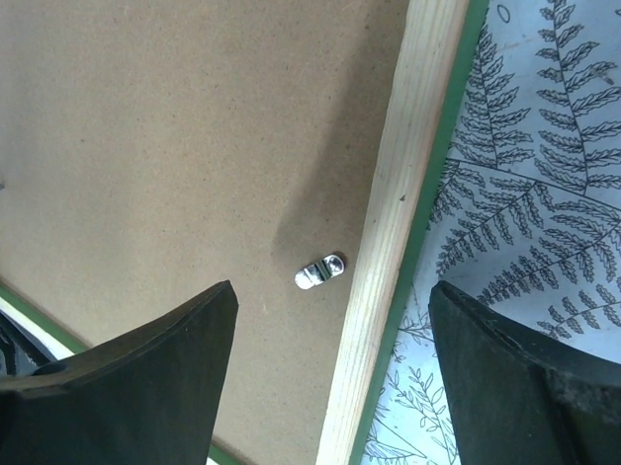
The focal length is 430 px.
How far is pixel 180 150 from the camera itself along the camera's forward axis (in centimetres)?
18.5

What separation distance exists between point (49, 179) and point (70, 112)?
0.180ft

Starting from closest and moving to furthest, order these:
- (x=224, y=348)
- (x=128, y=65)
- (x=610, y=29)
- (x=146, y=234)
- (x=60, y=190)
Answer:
(x=610, y=29)
(x=224, y=348)
(x=128, y=65)
(x=146, y=234)
(x=60, y=190)

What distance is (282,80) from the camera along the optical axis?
0.476 ft

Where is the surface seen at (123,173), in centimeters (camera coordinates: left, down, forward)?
(9.1, -2.9, 21.3)

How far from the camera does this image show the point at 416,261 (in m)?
0.150

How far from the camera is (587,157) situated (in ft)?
0.365

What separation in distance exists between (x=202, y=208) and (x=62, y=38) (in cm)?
10.7

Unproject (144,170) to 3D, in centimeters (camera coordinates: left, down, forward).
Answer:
(7.6, -2.9, 20.2)

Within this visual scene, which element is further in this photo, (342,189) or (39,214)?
(39,214)

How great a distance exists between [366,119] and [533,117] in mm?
48

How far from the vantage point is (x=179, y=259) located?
209mm

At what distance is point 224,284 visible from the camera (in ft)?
0.460

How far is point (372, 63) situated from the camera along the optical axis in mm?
126

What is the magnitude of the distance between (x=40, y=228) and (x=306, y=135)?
0.726 feet

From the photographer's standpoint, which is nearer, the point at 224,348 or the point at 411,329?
the point at 224,348

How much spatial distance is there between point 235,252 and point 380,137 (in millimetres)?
85

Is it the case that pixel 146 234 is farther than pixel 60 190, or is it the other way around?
pixel 60 190

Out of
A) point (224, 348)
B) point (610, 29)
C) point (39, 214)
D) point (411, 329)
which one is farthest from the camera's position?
point (39, 214)

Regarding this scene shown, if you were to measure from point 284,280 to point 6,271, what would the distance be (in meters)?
0.278

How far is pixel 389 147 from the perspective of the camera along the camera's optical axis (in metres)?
0.123

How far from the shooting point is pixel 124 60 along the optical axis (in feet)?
0.610

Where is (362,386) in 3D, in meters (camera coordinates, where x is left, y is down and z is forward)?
(-0.020, 0.060, 0.164)
